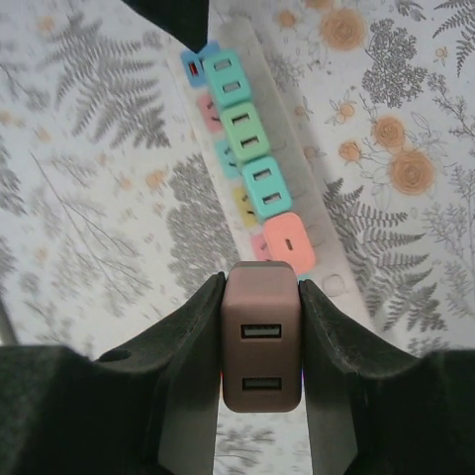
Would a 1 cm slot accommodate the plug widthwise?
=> No.
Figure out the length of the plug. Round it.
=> 5 cm.
